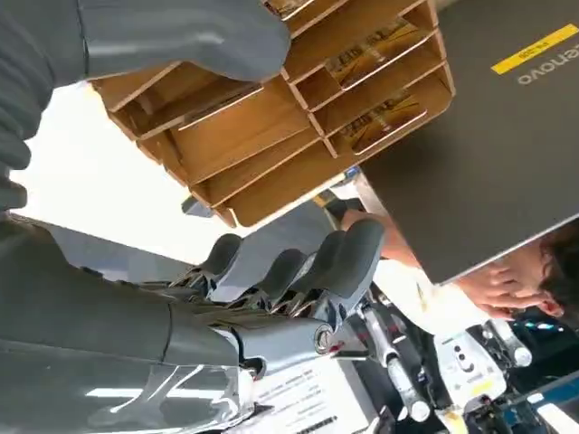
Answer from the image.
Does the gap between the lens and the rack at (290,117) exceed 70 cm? No
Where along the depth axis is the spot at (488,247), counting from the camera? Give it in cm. 27.3 cm
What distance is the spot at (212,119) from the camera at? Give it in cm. 31.0 cm
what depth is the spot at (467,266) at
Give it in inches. 10.8 in
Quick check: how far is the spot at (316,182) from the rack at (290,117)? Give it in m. 0.055 m
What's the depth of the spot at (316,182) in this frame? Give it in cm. 31.8 cm
